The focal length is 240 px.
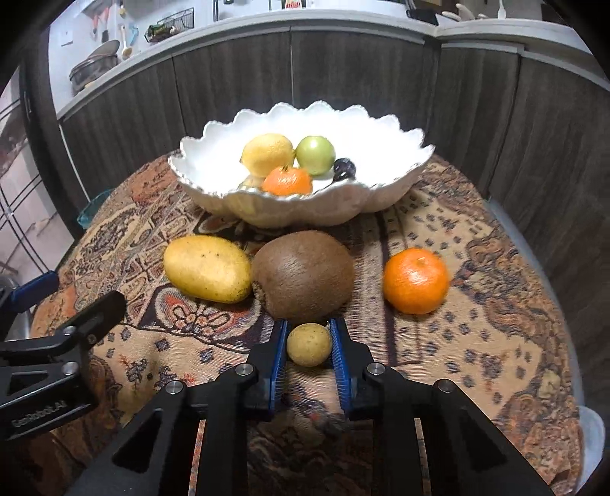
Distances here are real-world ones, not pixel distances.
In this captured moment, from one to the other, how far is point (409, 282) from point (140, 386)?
0.616 ft

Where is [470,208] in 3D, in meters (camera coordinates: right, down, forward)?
(0.198, -0.067, 0.234)

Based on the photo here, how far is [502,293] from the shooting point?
15.1 cm

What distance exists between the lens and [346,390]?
2.71 inches

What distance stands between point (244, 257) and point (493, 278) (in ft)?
0.685

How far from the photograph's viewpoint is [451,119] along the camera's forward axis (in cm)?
45.0

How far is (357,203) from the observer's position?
15.5 cm

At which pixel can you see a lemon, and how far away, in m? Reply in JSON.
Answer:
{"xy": [268, 153], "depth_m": 0.226}

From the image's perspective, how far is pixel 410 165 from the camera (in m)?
0.205

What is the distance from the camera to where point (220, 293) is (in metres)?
0.142

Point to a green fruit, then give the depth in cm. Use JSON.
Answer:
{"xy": [315, 155], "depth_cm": 23.5}

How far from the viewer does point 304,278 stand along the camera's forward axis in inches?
4.85

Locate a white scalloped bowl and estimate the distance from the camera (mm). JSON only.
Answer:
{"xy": [381, 191], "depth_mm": 159}

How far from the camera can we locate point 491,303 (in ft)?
0.477

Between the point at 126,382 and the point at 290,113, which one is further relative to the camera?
the point at 290,113

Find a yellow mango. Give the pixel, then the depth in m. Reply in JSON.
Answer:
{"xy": [208, 268], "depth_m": 0.144}

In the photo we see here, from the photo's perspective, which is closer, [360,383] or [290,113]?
[360,383]

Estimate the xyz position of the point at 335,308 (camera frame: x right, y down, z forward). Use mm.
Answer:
(16, 26, 136)

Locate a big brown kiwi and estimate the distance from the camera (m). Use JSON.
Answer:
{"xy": [304, 276], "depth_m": 0.123}

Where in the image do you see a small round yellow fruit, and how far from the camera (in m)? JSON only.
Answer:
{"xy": [309, 344], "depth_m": 0.102}

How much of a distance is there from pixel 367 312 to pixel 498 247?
17.1cm

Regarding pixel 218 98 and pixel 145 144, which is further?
pixel 145 144

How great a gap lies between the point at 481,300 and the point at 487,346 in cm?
4.0
